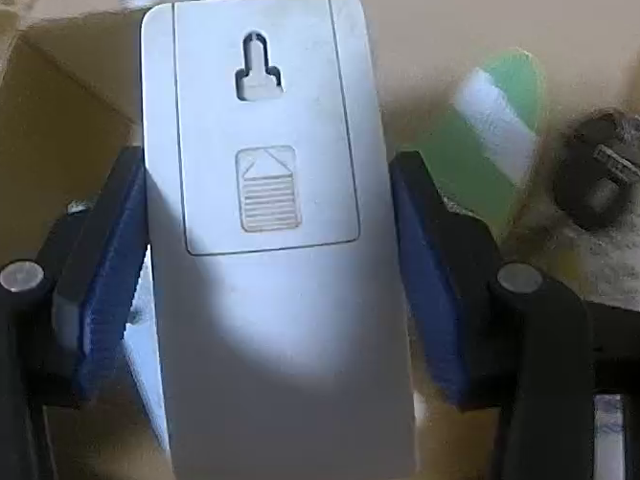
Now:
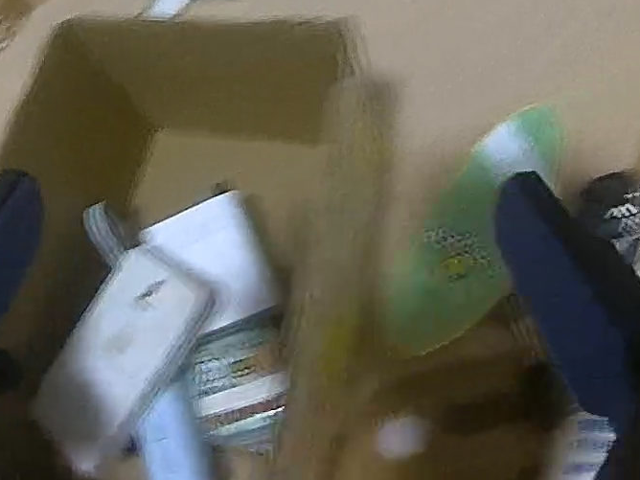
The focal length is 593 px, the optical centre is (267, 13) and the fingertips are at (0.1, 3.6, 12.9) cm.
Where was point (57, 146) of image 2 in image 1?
[43, 153]
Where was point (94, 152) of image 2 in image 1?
[75, 154]
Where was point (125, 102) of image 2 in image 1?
[102, 101]
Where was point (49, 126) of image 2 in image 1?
[34, 136]
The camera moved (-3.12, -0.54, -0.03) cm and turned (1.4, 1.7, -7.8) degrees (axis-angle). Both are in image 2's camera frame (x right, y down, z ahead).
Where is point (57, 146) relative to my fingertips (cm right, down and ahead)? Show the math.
In image 1: (43, 153)
Lens distortion: too large to triangulate
Depth ≈ 26.8 cm
Right of the camera ≈ -10.1 cm
Down from the camera ≈ 6.4 cm
From the fingertips = (right, down, depth) - fingertips = (-10.1, 6.4, 26.8) - (0.1, 3.6, 12.9) = (-10.2, 2.8, 13.9) cm
Between the fingers? no
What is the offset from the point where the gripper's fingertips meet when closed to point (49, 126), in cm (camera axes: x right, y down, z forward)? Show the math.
In image 1: (34, 136)
Lens distortion: too large to triangulate
Depth ≈ 26.2 cm
Right of the camera ≈ -10.3 cm
Down from the camera ≈ 5.3 cm
From the fingertips = (right, down, depth) - fingertips = (-10.3, 5.3, 26.2) - (0.1, 3.6, 12.9) = (-10.4, 1.7, 13.3) cm
Between the fingers? no
